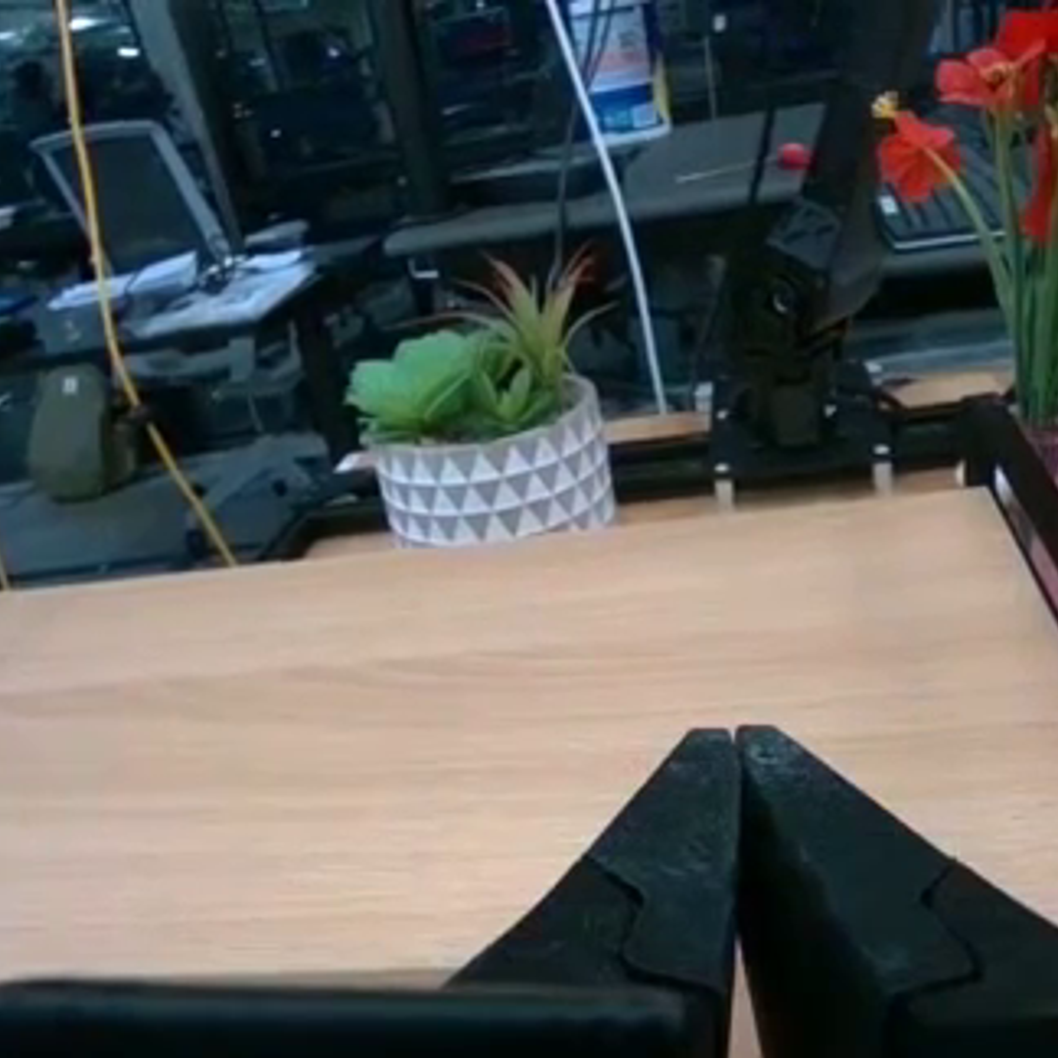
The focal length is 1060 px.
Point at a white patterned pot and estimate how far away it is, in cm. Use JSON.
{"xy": [497, 491], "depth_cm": 56.1}
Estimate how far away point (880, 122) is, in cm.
59.8
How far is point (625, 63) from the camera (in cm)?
132.6
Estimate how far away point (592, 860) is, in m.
0.076
